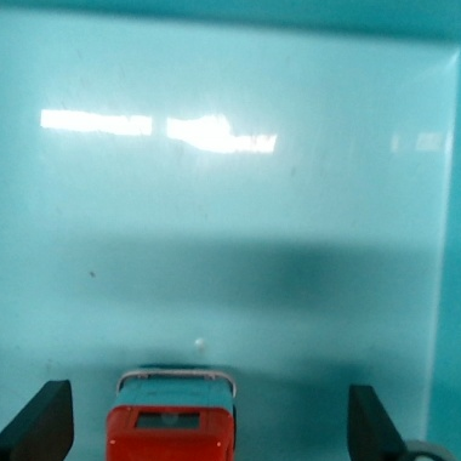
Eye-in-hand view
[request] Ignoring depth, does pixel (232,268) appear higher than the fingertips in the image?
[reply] yes
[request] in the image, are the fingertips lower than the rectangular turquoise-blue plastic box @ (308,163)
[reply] yes
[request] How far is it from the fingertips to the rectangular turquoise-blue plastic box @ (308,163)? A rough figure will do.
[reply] around 110 mm
